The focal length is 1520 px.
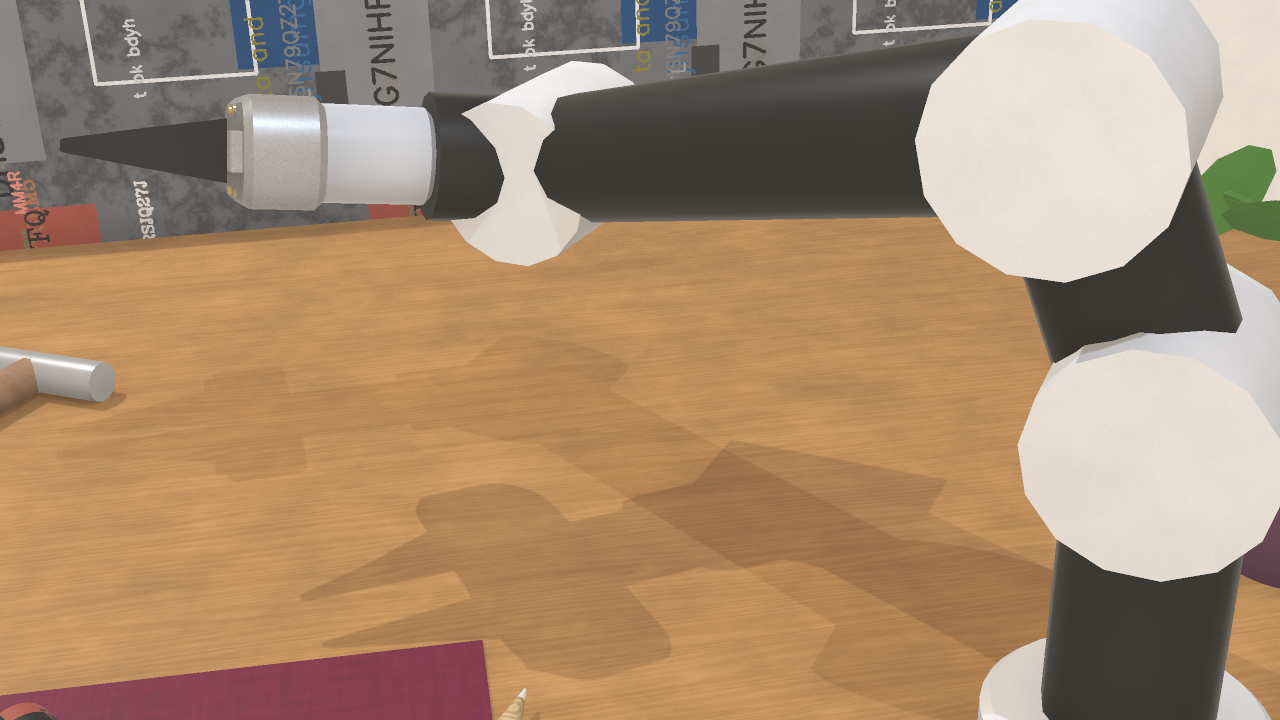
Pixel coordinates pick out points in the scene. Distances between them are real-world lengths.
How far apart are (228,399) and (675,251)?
1.316ft

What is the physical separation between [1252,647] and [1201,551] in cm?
22.4

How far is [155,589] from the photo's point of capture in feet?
2.628

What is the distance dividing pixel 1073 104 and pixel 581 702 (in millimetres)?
361

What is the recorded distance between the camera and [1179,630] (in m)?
0.579

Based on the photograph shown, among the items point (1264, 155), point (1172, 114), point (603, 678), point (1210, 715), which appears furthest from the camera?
point (1264, 155)

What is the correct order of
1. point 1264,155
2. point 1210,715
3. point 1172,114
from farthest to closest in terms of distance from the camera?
point 1264,155, point 1210,715, point 1172,114

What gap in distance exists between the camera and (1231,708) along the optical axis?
0.634 meters

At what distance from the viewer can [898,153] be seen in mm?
580

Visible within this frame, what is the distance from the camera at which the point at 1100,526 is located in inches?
21.82

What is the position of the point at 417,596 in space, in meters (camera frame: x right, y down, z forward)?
(-0.116, 0.123, 0.789)

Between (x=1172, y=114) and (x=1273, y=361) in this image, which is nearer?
(x=1172, y=114)

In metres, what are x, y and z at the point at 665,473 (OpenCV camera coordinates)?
(0.015, 0.068, 0.903)

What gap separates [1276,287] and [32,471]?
88.7cm

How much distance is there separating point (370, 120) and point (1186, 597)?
0.470 m

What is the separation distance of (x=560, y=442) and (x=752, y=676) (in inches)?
10.41

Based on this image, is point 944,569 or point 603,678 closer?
point 603,678

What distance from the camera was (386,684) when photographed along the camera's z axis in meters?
0.718

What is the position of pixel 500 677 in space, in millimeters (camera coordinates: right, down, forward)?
(-67, 151, 724)

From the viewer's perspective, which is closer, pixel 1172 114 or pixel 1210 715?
pixel 1172 114

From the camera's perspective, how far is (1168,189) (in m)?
0.497

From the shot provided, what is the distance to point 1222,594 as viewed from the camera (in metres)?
0.579

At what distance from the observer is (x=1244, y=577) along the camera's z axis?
2.583 ft
